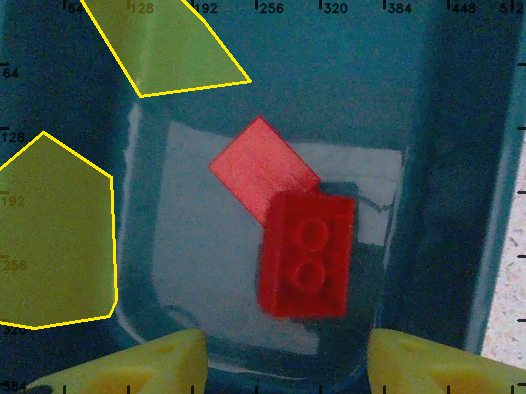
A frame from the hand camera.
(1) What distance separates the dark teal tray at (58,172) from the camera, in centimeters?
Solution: 14.5 cm.
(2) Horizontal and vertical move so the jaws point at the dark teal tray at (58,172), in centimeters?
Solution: Left by 9.2 cm and up by 2.3 cm.
